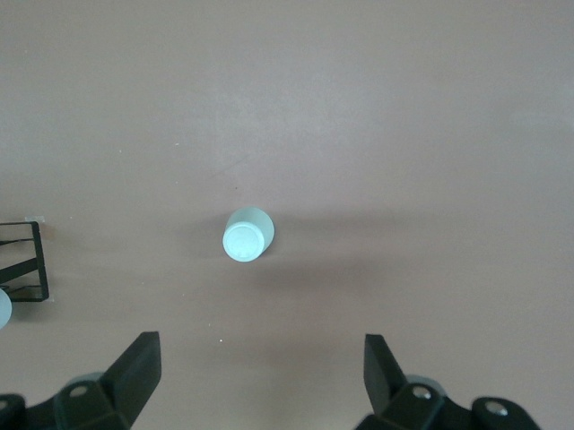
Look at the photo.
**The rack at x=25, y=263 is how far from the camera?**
52.6 centimeters

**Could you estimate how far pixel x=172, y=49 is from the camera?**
50.8 centimeters

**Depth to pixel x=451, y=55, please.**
50.6 centimeters

